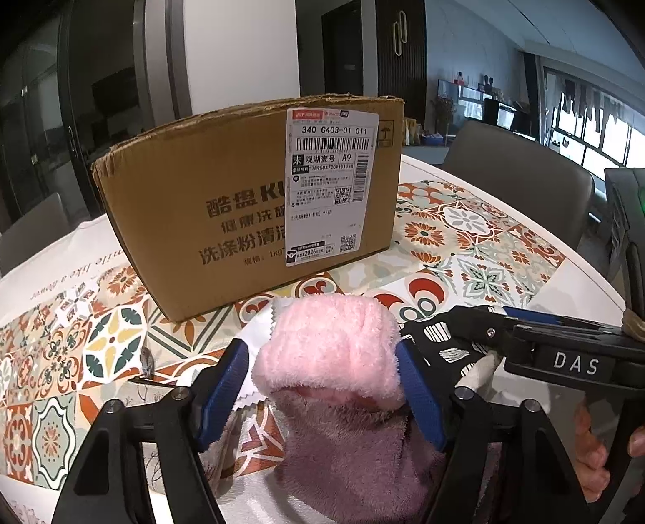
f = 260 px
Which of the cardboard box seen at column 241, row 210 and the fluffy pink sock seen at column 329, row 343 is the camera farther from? the cardboard box
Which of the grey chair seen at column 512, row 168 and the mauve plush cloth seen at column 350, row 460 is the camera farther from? the grey chair
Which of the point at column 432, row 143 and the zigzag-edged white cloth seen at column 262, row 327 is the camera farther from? the point at column 432, row 143
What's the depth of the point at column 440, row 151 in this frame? approx. 224.9 cm
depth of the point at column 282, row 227 approx. 18.8 cm
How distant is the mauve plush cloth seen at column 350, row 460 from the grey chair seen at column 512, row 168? approx. 55.2 cm
